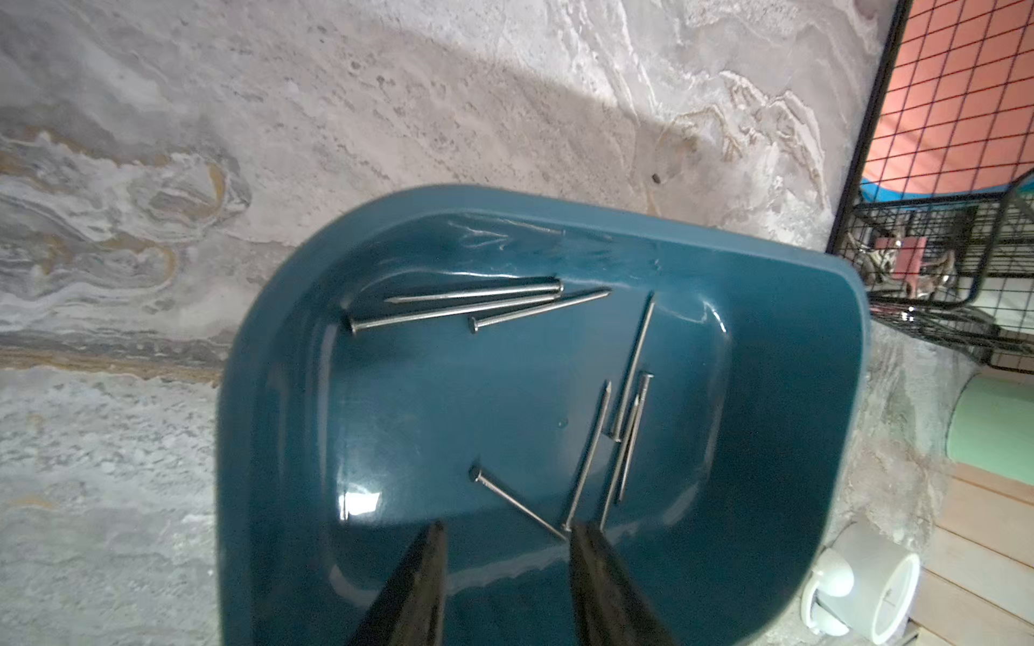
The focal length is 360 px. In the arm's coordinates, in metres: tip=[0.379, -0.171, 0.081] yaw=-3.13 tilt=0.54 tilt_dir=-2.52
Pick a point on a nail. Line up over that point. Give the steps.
Nail: pixel (605, 400)
Going straight down, the gripper lands at: (442, 432)
Offset right in the image ≈ 0.082 m
Offset up in the image ≈ 0.001 m
Image right, in the arm's axes = (cos(yaw), sin(yaw)) = (cos(-3.13), sin(-3.13)) = (-1.000, -0.012)
Image up, in the arm's axes = (-sin(yaw), cos(yaw)) = (0.012, -1.000)
Move = offset right × image right + offset up × image up = 0.082 × (-1.000, -0.012) + 0.001 × (0.012, -1.000) = (-0.082, -0.002) m
Goal = tip + move = (0.379, -0.171) + (-0.082, -0.002) = (0.297, -0.173) m
Distance to move = √((-0.082)² + (-0.002)²) = 0.082 m
Lined up before the move (within 0.02 m)? 0.082 ≥ 0.02, so no
